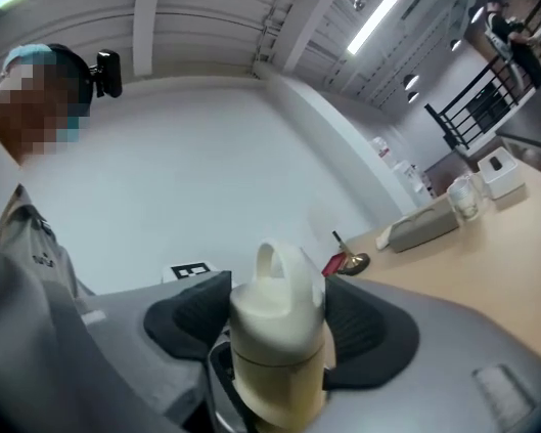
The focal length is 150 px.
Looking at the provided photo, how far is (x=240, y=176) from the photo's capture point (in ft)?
2.921

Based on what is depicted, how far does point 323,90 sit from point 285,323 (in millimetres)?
3399

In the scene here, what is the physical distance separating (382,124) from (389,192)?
392.9 centimetres

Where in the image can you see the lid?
(274, 295)

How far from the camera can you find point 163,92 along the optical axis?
35.83 inches

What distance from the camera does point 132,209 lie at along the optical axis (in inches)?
23.13

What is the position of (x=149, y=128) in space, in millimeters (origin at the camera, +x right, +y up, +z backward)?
(-793, 546, -761)

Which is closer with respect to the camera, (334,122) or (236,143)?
(236,143)

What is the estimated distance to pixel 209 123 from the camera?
964 mm

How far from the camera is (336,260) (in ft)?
2.636

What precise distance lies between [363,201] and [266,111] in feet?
4.126

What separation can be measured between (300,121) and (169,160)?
4.060 ft

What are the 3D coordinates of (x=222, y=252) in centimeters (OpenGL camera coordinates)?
(-21.8, -16.5, -69.1)

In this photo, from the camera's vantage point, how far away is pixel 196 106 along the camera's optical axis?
984mm

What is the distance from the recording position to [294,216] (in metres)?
0.924

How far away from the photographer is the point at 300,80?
1486 millimetres

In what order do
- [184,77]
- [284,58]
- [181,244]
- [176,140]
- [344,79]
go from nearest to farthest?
1. [181,244]
2. [176,140]
3. [184,77]
4. [284,58]
5. [344,79]

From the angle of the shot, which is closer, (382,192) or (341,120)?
(382,192)
